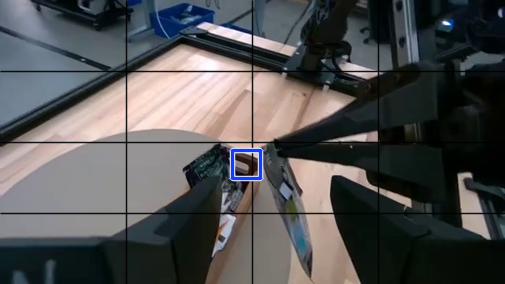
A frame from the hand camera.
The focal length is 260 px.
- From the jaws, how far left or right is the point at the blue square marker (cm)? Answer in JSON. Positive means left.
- {"left_cm": 2.2}
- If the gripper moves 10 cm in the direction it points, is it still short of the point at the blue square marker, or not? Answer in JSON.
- {"answer": true}
